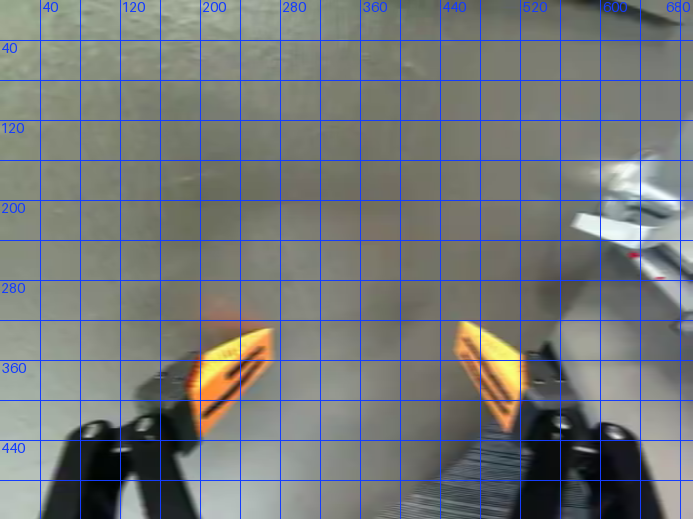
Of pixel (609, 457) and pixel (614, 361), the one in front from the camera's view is pixel (609, 457).
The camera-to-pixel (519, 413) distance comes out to 12 cm.
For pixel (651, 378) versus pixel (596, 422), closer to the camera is pixel (651, 378).
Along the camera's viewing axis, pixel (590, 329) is 110 cm out.
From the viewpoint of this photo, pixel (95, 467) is 8 cm away.
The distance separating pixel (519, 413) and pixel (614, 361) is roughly 129 cm.
